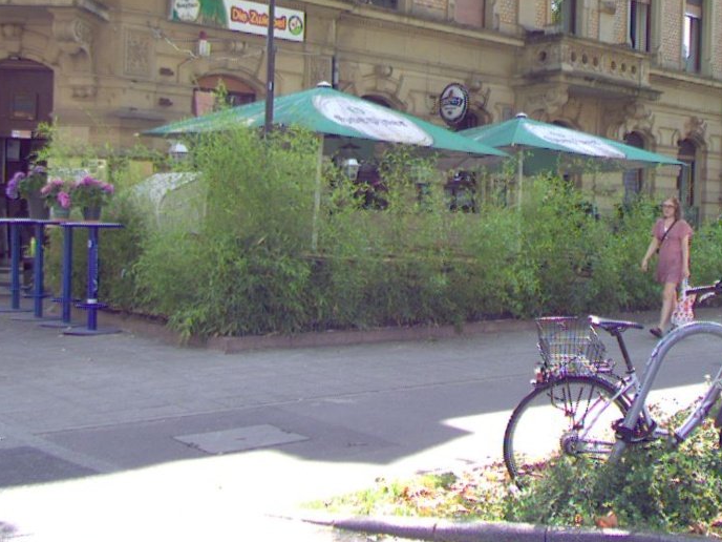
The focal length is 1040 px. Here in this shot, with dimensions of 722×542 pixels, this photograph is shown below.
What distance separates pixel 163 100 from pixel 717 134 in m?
16.7

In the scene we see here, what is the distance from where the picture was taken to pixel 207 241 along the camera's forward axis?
1116 centimetres

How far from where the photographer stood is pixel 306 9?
1806 centimetres

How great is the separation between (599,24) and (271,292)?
50.6 ft

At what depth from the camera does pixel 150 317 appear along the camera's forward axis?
11.7 m

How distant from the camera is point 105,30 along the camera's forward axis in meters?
15.8

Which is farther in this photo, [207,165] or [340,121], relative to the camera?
[340,121]

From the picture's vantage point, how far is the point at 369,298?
1204 cm

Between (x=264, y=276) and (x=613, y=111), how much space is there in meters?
14.8

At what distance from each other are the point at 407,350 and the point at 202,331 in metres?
2.14

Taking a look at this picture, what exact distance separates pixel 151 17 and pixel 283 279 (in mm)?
6861

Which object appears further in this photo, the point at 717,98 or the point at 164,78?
the point at 717,98

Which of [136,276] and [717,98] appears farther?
[717,98]

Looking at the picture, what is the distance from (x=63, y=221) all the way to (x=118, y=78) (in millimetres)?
4862

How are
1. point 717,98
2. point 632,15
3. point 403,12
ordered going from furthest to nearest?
point 717,98
point 632,15
point 403,12

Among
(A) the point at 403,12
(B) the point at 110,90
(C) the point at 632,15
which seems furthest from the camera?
(C) the point at 632,15

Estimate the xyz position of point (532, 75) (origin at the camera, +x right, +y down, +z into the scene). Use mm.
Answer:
(3565, -3914, 21553)

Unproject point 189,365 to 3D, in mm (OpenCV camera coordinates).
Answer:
(-1526, 806, 9301)

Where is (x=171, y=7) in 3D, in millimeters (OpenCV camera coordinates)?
(-2965, -3954, 16126)

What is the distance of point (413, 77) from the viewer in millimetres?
20068

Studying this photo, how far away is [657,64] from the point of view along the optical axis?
24939 millimetres

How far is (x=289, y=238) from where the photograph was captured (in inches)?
441

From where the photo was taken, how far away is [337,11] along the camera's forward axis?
18.4 m
